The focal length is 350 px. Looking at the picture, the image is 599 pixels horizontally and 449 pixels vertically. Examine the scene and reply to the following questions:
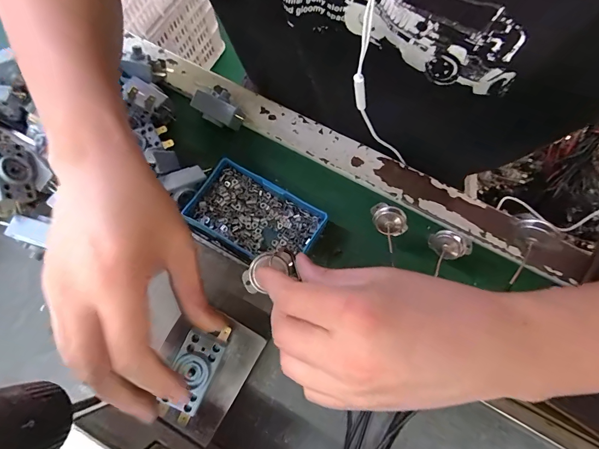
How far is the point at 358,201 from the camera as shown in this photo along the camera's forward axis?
343mm

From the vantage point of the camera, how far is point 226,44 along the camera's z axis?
1207 mm

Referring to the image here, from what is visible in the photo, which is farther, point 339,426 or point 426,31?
point 339,426

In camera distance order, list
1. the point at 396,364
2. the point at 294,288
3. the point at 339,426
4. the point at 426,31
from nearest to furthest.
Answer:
the point at 396,364
the point at 294,288
the point at 426,31
the point at 339,426

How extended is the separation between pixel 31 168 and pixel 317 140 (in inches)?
9.84

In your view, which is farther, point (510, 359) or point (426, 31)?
point (426, 31)

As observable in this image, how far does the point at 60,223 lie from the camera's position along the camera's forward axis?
19.5cm

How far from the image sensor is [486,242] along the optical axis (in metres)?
0.322

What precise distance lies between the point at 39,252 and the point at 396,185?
1.044ft

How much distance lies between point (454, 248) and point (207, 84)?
0.301 metres

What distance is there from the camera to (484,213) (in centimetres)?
32.7

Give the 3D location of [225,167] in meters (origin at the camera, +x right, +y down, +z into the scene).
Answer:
(-0.071, -0.055, 0.331)

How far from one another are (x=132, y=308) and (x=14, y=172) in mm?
194

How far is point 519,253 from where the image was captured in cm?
31.6

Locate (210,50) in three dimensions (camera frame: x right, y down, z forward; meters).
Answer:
(-0.303, -0.590, 1.168)

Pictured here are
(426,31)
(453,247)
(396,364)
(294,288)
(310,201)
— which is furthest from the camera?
(310,201)

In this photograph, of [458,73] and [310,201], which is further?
[310,201]

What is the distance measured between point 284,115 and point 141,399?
28.2 centimetres

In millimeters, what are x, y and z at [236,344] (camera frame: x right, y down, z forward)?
(-46, 87, 252)

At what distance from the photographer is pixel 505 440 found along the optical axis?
0.838 ft

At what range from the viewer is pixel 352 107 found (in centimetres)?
32.2

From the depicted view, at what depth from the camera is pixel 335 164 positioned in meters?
0.346

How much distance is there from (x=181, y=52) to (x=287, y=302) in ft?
3.583
